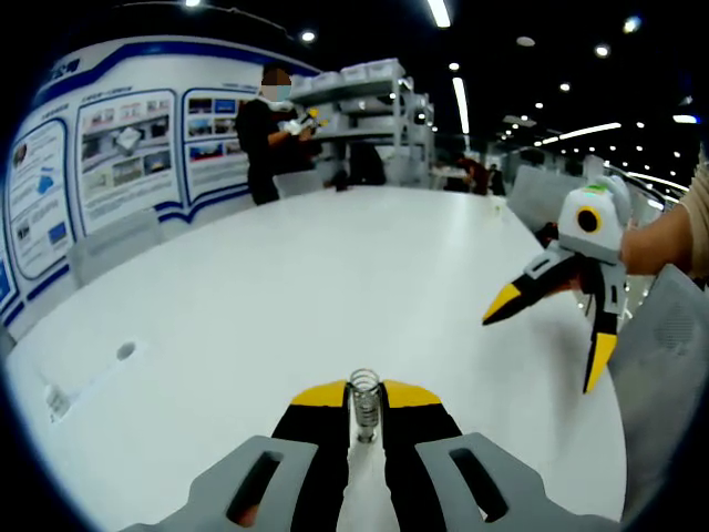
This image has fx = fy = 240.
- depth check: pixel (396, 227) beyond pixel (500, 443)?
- Yes
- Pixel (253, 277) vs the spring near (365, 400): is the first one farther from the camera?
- Yes
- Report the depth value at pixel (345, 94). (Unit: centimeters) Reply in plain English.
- The z-distance from the camera to pixel (345, 94) is 210.2 cm.
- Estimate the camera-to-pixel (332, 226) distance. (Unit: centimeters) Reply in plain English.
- From where the picture was taken, pixel (332, 226) is about 65.8 cm away.
